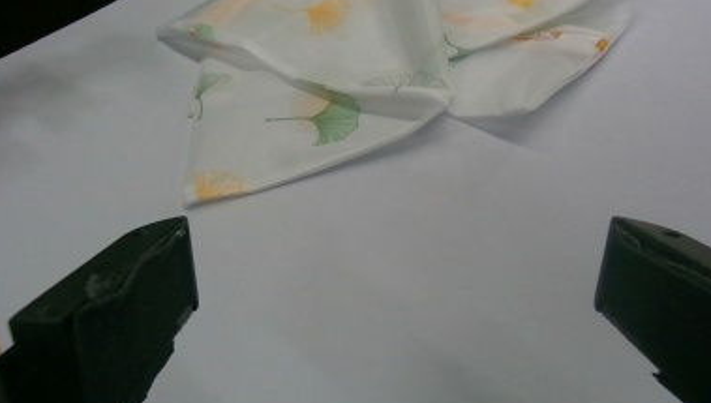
**Judging by depth only, is the point at [321, 149] nearer to the viewer than the point at [383, 306]? (Y/N)**
N

**Judging by depth only, is the yellow leaf at pixel [211, 182] nearer to the viewer than the point at [696, 362]? (Y/N)**
N

**Judging by depth only, is the point at [469, 244] nearer to the viewer than the point at [119, 8]? (Y/N)**
Y

**Is the point at [0, 72] at less than 200 millimeters from the camera? (Y/N)**
N

**Length of the straight line joining the yellow leaf at pixel [211, 182] and the point at [113, 32]? Roughly is fine.**
The distance is about 291 millimeters.

**Give me the range from the camera to the point at [113, 32]. Roughly is fine.**
Its depth is about 419 millimeters.

